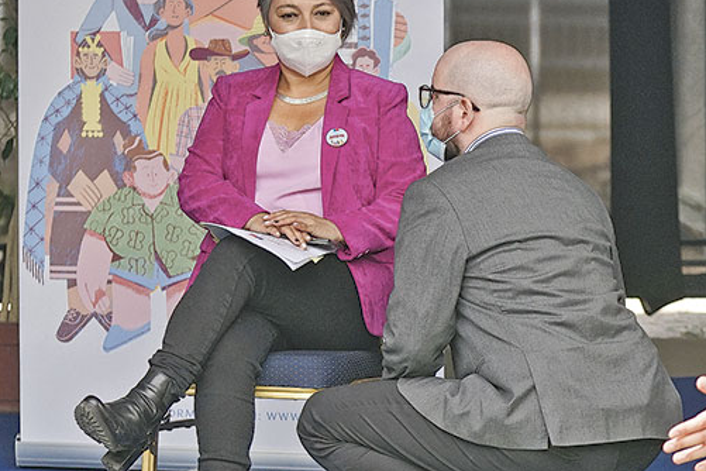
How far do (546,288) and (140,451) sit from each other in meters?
1.17

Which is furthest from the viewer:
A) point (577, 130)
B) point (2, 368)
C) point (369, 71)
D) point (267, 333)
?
point (577, 130)

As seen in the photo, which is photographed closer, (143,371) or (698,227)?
(143,371)

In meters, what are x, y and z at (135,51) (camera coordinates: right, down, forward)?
(-0.67, -0.56, 7.69)

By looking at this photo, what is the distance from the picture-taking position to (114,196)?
306 inches

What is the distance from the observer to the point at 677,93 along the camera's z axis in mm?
13691

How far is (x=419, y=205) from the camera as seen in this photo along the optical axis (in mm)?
4413

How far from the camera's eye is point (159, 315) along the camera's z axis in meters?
7.71

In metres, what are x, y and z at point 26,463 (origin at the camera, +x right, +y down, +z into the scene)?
(-1.03, 0.72, 7.91)

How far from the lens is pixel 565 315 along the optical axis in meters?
4.22

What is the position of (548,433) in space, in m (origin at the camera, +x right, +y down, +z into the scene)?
(0.33, 0.33, 4.18)

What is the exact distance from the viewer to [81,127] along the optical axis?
25.5 feet

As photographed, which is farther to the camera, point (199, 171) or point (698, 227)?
point (698, 227)

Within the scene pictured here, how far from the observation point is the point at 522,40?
13.9 m

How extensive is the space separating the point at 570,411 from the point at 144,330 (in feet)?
12.1

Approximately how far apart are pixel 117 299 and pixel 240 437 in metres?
2.77

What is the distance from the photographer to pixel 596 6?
13.6 meters

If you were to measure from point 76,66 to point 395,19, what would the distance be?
102 cm

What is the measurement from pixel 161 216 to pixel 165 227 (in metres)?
0.04

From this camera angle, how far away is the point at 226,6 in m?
7.60

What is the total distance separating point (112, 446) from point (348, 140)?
46.8 inches

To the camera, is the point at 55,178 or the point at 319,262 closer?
the point at 319,262

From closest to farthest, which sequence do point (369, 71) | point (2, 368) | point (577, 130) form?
point (369, 71), point (2, 368), point (577, 130)
